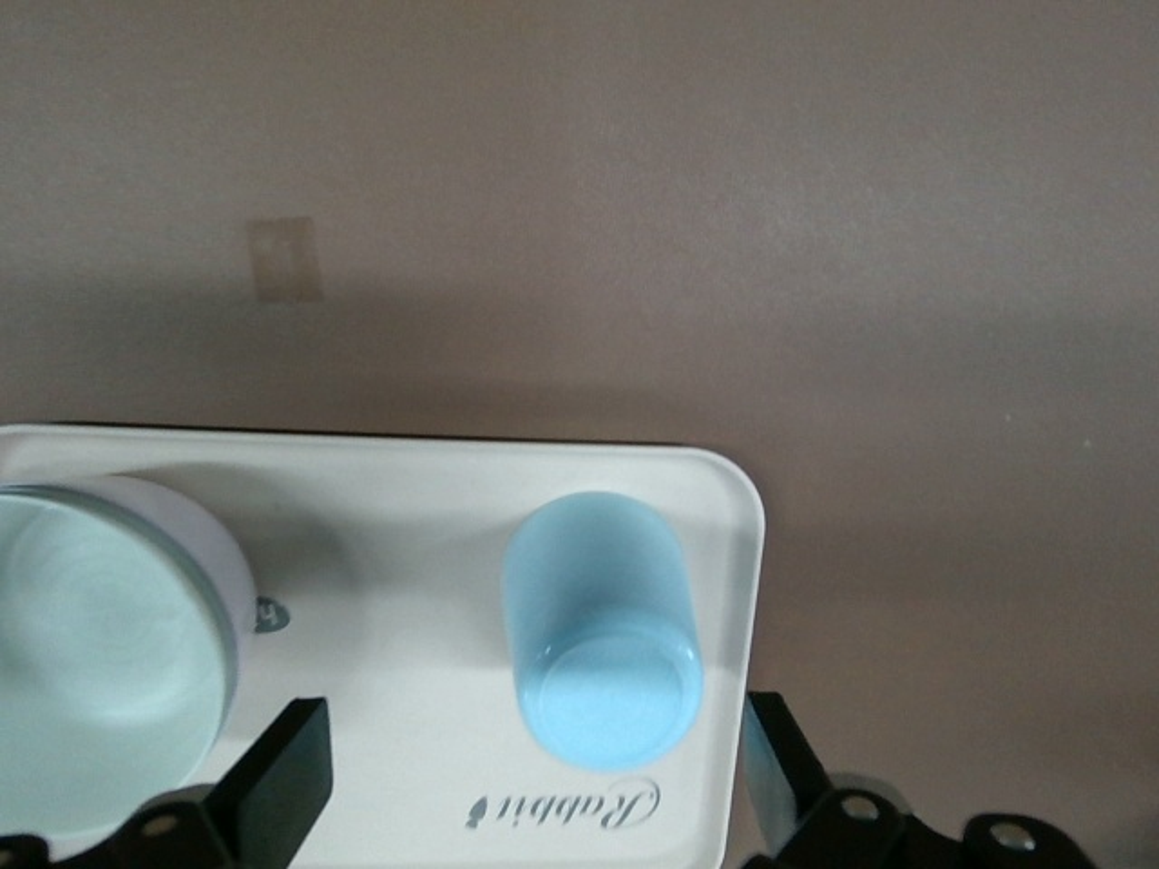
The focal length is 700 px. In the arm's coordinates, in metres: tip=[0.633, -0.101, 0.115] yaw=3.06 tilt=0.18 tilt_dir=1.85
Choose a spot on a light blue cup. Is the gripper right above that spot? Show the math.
Light blue cup: pixel (598, 601)
Spot straight below the gripper: (540, 616)
Offset right in the image ≈ 0.018 m
Offset up in the image ≈ 0.004 m
Image right, in the arm's axes = (cos(yaw), sin(yaw)) = (cos(3.06), sin(3.06)) = (-0.997, 0.082)
Image up, in the arm's axes = (-sin(yaw), cos(yaw)) = (-0.082, -0.997)
Move = offset right * image right + offset up * image up = 0.018 * (-0.997, 0.082) + 0.004 * (-0.082, -0.997) = (-0.018, -0.003) m
Target = tip + move = (0.633, -0.101) + (-0.018, -0.003) = (0.615, -0.104) m
Length of the move = sqrt((-0.018)^2 + (-0.003)^2) = 0.018 m
Lined up (within 0.02 m)? 0.018 < 0.02, so yes
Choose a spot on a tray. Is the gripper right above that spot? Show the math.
Tray: pixel (372, 538)
Spot straight below the gripper: (540, 616)
Offset right in the image ≈ -0.066 m
Offset up in the image ≈ -0.002 m
Image right, in the arm's axes = (cos(yaw), sin(yaw)) = (cos(3.06), sin(3.06)) = (-0.997, 0.082)
Image up, in the arm's axes = (-sin(yaw), cos(yaw)) = (-0.082, -0.997)
Move = offset right * image right + offset up * image up = -0.066 * (-0.997, 0.082) + (-0.002) * (-0.082, -0.997) = (0.066, -0.003) m
Target = tip + move = (0.633, -0.101) + (0.066, -0.003) = (0.699, -0.104) m
Length of the move = sqrt(0.066^2 + (-0.003)^2) = 0.066 m
Lined up (within 0.02 m)? 0.066 >= 0.02, so no
